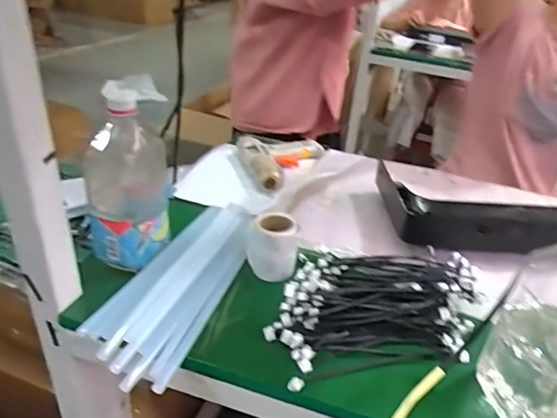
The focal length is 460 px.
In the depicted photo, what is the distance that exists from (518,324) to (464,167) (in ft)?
1.979

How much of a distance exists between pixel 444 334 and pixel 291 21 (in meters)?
0.827

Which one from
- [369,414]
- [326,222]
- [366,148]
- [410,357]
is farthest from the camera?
[366,148]

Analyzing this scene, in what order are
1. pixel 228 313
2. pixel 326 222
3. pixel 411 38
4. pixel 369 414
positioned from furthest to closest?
pixel 411 38 → pixel 326 222 → pixel 228 313 → pixel 369 414

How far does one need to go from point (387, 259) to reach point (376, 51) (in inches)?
62.69

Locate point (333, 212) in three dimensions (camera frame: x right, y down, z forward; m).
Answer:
(0.092, 0.006, 0.764)

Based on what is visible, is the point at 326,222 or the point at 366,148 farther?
the point at 366,148

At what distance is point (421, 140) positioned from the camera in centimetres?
244.3

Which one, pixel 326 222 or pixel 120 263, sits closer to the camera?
pixel 120 263

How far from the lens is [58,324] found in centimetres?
54.4

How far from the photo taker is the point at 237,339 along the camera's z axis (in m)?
0.523

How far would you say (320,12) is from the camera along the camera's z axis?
952 millimetres

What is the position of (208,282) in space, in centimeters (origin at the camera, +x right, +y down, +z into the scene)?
(-8.8, 9.3, 58.8)

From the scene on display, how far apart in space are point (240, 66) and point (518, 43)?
27.24 inches

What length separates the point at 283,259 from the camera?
23.56 inches

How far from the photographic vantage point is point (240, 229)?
684 millimetres

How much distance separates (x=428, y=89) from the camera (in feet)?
7.684

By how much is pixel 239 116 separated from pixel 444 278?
906 mm

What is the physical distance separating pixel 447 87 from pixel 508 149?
1533mm

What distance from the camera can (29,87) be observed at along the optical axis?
0.428m

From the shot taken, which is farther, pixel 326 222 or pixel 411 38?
pixel 411 38

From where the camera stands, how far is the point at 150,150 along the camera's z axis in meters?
0.591

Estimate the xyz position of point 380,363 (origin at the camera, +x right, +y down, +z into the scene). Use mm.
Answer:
(112, 169, 497)
